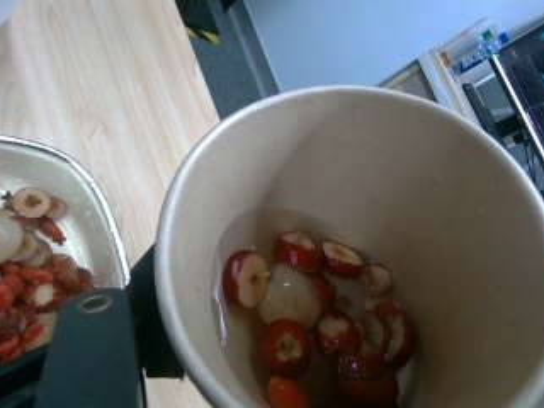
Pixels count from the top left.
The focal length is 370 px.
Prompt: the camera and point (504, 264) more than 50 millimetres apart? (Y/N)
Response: Y.

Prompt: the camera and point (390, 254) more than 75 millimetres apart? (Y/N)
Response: Y.

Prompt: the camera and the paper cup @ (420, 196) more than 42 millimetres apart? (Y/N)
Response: Y.

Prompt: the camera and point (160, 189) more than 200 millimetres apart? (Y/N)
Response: Y.

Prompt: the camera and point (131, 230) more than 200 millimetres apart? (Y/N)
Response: Y.

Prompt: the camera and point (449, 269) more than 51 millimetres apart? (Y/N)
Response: Y.

